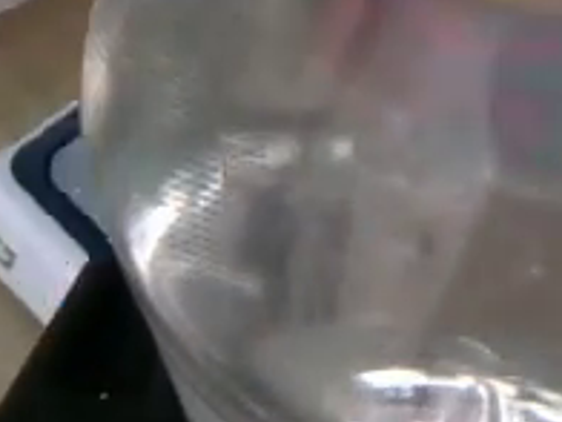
### Quick one: depth of the spot at (35, 305)? A rough figure will do. Say it as you would aloud.
Seventeen inches

### From the camera's point of view, which is nearer: the spot at (12, 96) or the spot at (35, 170)?
The spot at (35, 170)

### distance camera the spot at (24, 153)
A rough figure will do. Say it as you would aloud.
Sixteen inches

### how far is it the spot at (24, 153) to the spot at (12, 96)
A rough figure will do. Say it as you would aloud.
Four inches

